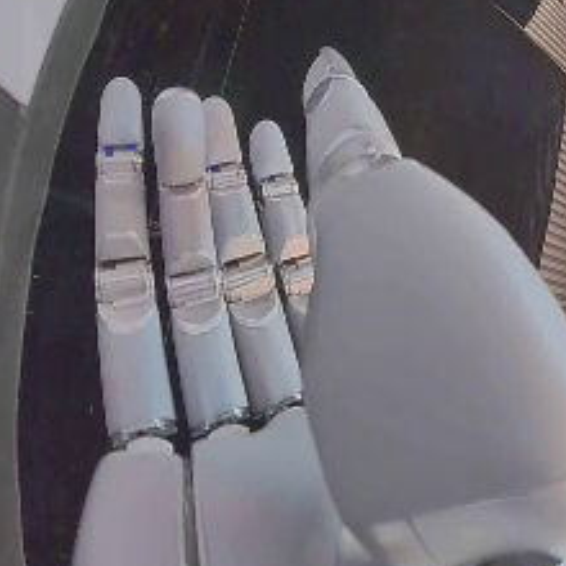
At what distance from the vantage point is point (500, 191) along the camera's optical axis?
0.903 meters

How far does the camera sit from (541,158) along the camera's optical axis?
3.068 feet

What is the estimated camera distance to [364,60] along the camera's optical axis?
0.747 meters

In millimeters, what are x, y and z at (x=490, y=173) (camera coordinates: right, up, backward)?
(612, 247, -883)

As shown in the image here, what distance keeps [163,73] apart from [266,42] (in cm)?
23.1

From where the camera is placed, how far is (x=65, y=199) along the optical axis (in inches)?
25.92

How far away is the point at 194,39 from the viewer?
661 mm

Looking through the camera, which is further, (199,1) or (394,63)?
(394,63)

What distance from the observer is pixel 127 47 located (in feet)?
2.078

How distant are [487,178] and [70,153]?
1077 mm

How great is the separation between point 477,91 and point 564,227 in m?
0.677

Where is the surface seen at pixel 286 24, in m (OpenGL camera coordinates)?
(-0.010, 0.460, -0.696)

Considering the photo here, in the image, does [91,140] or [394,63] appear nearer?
[91,140]

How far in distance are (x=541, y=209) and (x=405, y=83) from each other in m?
0.653

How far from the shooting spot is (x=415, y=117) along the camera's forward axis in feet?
2.622

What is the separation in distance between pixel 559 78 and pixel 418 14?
699 mm

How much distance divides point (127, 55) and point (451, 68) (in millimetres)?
831

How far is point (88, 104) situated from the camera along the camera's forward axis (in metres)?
0.638

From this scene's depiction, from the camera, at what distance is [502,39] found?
831mm

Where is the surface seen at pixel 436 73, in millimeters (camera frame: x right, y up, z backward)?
(403, 450, -795)
